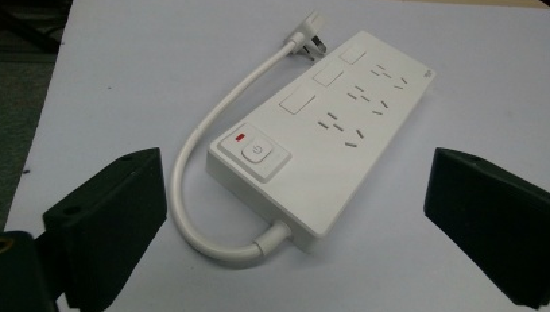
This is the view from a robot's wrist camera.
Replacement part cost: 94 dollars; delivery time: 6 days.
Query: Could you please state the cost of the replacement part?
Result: The replacement part costs 94 dollars.
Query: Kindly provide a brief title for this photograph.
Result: Gripper Facing a Tabletop Device
Query: Quick one: depth of the point at x=46, y=45? In millimetres, please. Return JSON.
Result: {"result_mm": 1074}
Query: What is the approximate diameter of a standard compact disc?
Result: A standard compact disc is approximately 12 centimetres in diameter.
Query: How far is the strip at x=324, y=134 from where the picture was taken? In millimetres, please. Return JSON.
Result: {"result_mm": 200}
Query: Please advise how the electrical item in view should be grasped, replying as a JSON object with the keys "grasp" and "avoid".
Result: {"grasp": "hold the rigid body firmly by its two long sides", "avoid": "pulling on the cable or pressing the switch"}
Query: Give the depth of the plug at x=308, y=43 relative to the camera. In millimetres, please. Return JSON.
Result: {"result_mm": 291}
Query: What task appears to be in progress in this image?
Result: Possibly preparing to grasp an object
